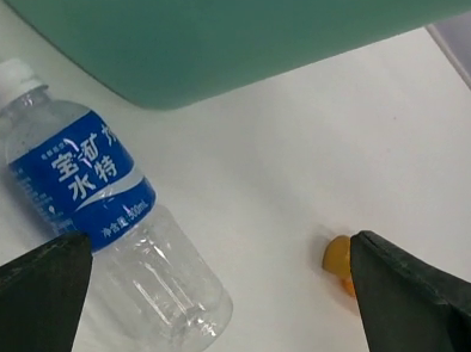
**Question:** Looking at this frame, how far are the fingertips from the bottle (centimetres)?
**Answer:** My estimate: 13.2 cm.

